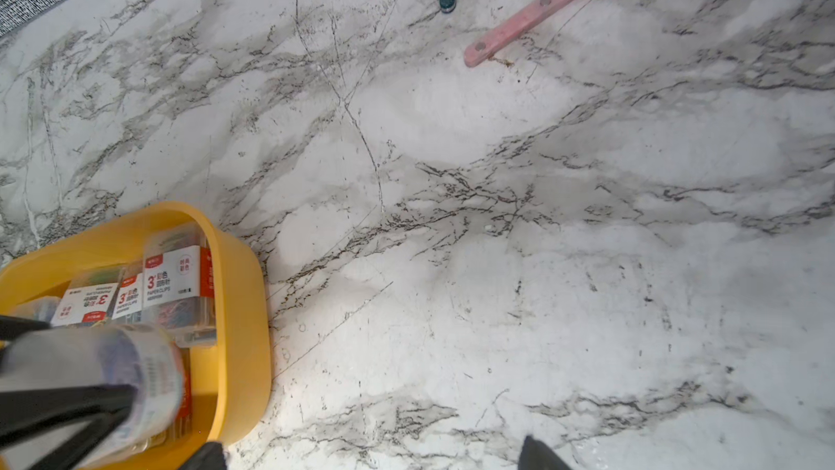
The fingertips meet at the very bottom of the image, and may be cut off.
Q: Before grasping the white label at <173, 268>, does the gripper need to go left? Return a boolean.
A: True
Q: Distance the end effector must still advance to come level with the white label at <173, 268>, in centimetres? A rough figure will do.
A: 15 cm.
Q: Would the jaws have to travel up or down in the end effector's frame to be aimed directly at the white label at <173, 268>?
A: Down.
